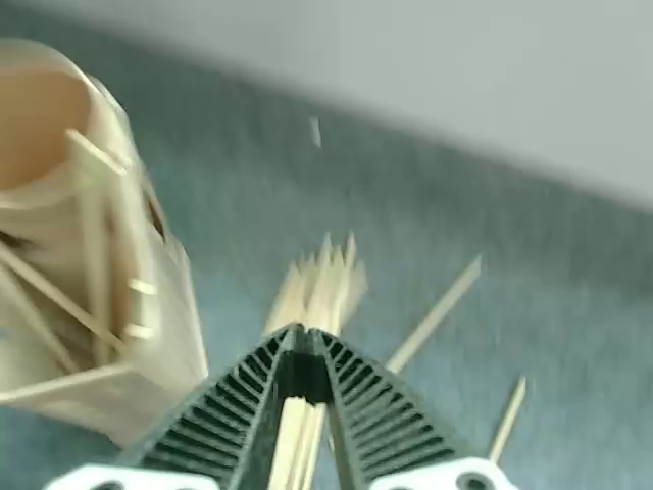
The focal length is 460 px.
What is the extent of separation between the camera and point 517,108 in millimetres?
404

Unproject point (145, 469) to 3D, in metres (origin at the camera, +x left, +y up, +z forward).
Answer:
(0.032, -0.037, 0.075)

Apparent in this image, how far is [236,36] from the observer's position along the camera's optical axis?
43.4cm

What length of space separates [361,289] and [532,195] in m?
0.187

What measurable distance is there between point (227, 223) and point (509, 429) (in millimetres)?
267

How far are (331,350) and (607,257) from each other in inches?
14.67

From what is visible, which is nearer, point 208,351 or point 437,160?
point 208,351

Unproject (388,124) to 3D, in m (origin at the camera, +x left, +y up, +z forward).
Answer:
(-0.047, 0.116, 0.439)

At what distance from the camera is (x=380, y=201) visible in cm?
40.4

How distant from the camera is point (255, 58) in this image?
0.447 metres

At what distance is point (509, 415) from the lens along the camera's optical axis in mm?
335

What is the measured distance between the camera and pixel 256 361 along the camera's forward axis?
0.361 ft

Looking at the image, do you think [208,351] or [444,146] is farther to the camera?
[444,146]

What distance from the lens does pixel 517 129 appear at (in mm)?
423

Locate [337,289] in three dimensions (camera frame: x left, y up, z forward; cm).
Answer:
(0.1, -3.5, 36.7)

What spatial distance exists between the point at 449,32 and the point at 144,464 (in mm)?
372

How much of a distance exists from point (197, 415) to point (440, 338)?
290mm

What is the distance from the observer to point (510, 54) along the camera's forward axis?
0.364 metres

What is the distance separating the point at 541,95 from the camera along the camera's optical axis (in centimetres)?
38.8

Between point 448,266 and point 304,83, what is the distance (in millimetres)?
227

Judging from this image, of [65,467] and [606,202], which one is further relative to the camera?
[606,202]
